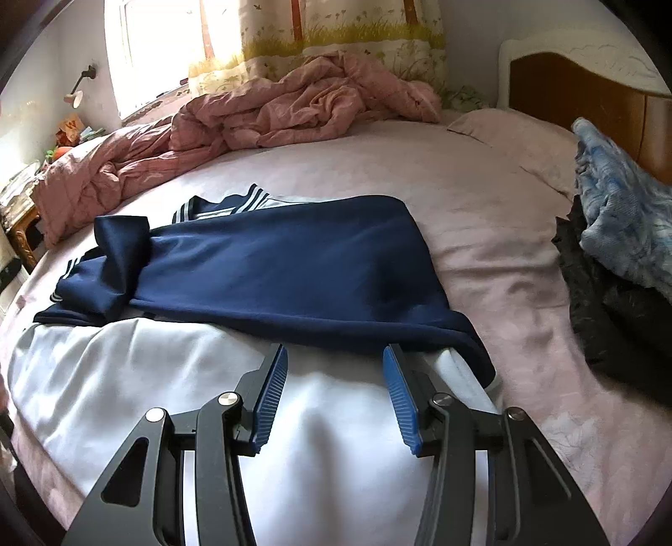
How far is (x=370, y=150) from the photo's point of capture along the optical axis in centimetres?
48.2

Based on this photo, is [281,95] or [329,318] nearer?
[329,318]

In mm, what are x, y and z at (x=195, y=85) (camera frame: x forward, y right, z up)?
(797, -650, 915)

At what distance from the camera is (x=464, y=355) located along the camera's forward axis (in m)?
0.12

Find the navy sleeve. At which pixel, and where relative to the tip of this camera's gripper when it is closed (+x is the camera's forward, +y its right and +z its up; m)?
(120, 261), offset (0.108, -0.270, 0.063)

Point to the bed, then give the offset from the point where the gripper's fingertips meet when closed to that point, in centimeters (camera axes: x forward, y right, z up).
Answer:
[483,235], offset (11.3, 15.8, 8.6)

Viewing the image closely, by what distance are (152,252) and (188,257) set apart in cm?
9.2

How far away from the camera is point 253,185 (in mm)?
377

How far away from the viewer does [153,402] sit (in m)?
0.13

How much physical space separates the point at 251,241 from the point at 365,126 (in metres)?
0.56

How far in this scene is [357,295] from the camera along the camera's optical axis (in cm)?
19.0

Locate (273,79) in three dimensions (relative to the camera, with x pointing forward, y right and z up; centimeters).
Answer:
(86.3, -28.0, 90.4)

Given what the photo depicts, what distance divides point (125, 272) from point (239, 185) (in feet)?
0.89

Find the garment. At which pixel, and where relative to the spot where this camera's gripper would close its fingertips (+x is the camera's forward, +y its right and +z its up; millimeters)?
(189, 378), offset (14, -99, -28)

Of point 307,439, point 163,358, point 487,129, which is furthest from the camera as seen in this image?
point 487,129

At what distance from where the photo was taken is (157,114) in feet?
3.15

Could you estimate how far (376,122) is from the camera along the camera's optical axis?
2.184ft

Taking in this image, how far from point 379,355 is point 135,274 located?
1.016 feet

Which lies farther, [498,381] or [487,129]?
[487,129]

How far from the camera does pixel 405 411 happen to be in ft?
0.26
